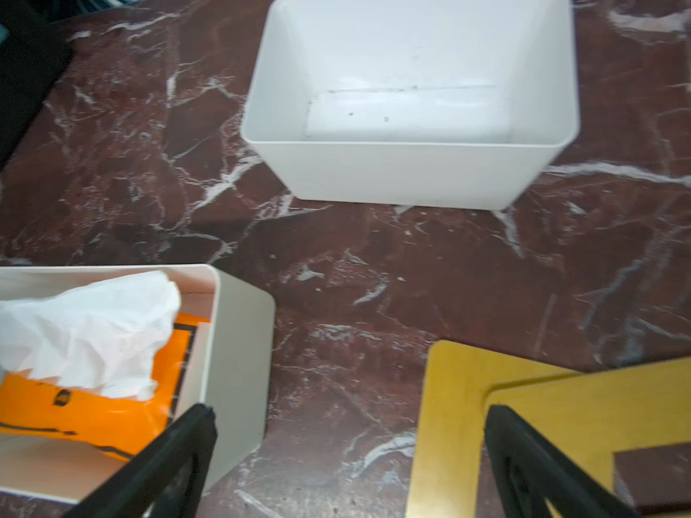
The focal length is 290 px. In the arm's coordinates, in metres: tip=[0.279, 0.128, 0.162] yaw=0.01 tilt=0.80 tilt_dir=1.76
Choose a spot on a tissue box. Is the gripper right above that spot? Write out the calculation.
Tissue box: at (34, 466)
Where the gripper would land: (380, 383)
Offset right in the picture ≈ -0.222 m
Offset up in the picture ≈ -0.048 m
Picture right, in the arm's axes = (cos(yaw), sin(yaw)) = (cos(0.01), sin(0.01)) = (1.000, 0.010)
Picture up, in the arm's axes = (-sin(yaw), cos(yaw)) = (-0.010, 1.000)
Move = offset right × picture right + offset up × picture up = -0.222 × (1.000, 0.010) + (-0.048) × (-0.010, 1.000) = (-0.222, -0.050) m
Goal = tip + move = (0.279, 0.128) + (-0.222, -0.050) = (0.057, 0.078) m
Distance to move = √((-0.222)² + (-0.050)²) = 0.228 m
Lined up (within 0.02 m)? 0.228 ≥ 0.02, so no
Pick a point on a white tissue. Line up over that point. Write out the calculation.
White tissue: at (86, 337)
Where the gripper would land: (380, 383)
Offset right in the picture ≈ -0.192 m
Offset up in the picture ≈ 0.029 m
Picture right, in the arm's axes = (cos(yaw), sin(yaw)) = (cos(0.01), sin(0.01)) = (1.000, 0.010)
Picture up, in the arm's axes = (-sin(yaw), cos(yaw)) = (-0.010, 1.000)
Move = offset right × picture right + offset up × picture up = -0.192 × (1.000, 0.010) + 0.029 × (-0.010, 1.000) = (-0.192, 0.027) m
Goal = tip + move = (0.279, 0.128) + (-0.192, 0.027) = (0.087, 0.155) m
Distance to move = √((-0.192)² + 0.027²) = 0.194 m
Lined up already (within 0.02 m)? 0.194 ≥ 0.02, so no
